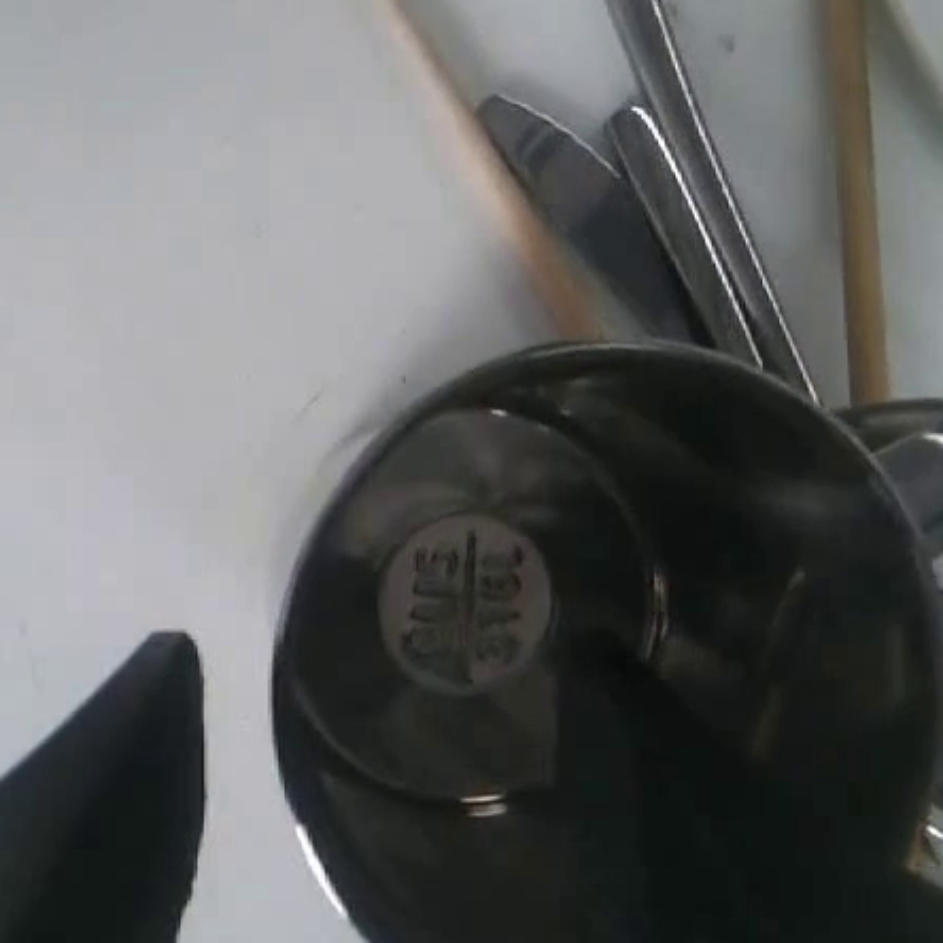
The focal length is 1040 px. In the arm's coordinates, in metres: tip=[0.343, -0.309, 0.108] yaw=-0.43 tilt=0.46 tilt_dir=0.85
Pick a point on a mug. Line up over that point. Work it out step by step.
Mug: pixel (466, 602)
Where the gripper would land: (319, 632)
Gap right in the image: about 0.028 m
Gap up in the image: about 0.005 m
Image right, in the arm's axes = (cos(yaw), sin(yaw)) = (cos(-0.43), sin(-0.43)) = (0.909, -0.417)
Image up, in the arm's axes = (-sin(yaw), cos(yaw)) = (0.417, 0.909)
Move = gap right * image right + gap up * image up = 0.028 * (0.909, -0.417) + 0.005 * (0.417, 0.909) = (0.028, -0.007) m
Goal = tip + move = (0.343, -0.309) + (0.028, -0.007) = (0.371, -0.316) m
Distance to move = sqrt(0.028^2 + (-0.007)^2) = 0.029 m
Lined up before the move (within 0.02 m)? 0.029 >= 0.02, so no
